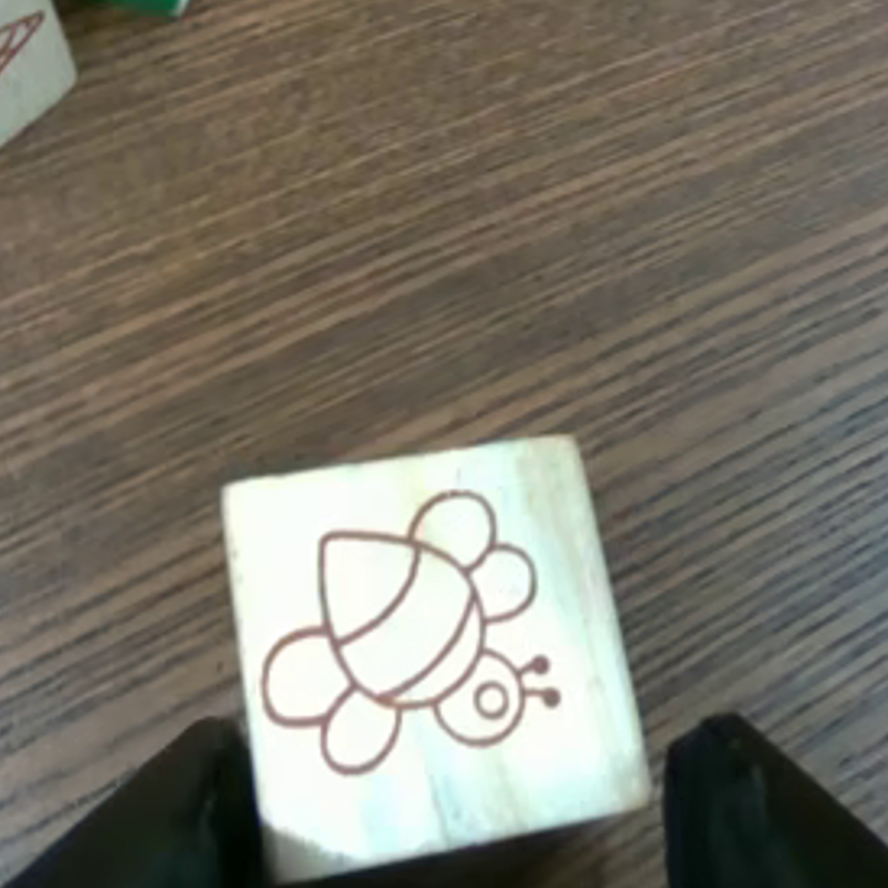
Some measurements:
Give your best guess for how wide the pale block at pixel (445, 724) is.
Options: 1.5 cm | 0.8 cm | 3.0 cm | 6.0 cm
3.0 cm
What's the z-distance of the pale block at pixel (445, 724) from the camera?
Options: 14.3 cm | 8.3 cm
8.3 cm
